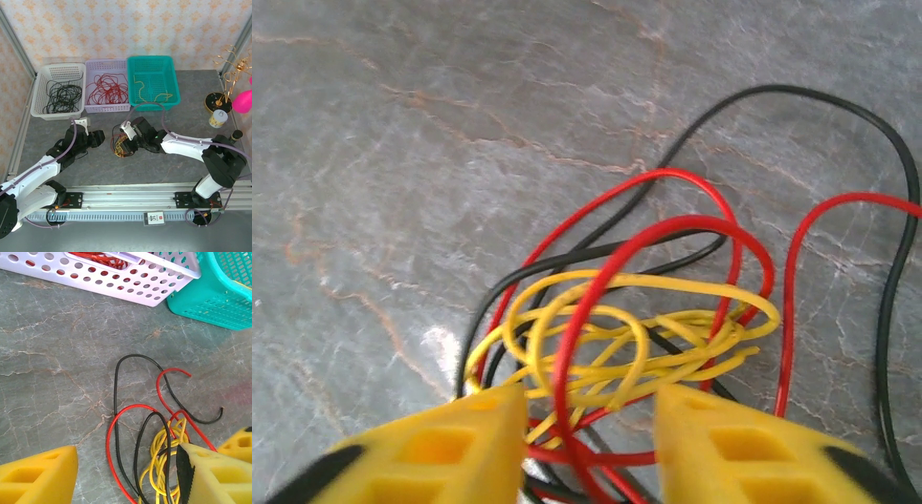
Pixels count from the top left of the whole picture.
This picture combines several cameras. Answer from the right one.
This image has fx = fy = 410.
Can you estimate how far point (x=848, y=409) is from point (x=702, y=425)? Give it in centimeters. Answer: 9.7 centimeters
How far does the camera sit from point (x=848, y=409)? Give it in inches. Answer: 5.4 inches
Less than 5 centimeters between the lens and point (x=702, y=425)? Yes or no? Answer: No
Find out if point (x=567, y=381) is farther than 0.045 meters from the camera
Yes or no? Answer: Yes
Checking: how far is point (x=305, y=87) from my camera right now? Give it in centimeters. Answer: 23.1 centimeters
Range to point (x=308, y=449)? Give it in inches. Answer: 6.9 inches
